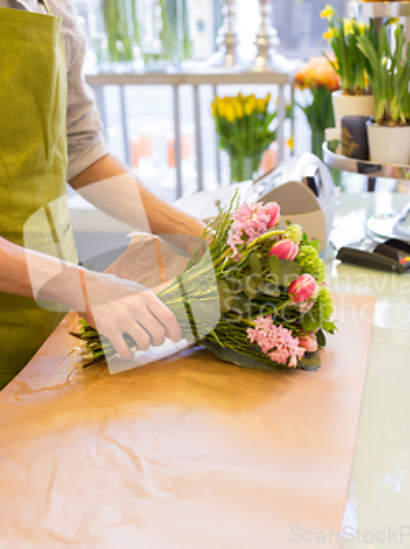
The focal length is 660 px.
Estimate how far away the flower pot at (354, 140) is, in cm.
141.3
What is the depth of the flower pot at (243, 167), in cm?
196.1
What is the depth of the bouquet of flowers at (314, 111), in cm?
184.4
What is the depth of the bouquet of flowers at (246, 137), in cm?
190.5
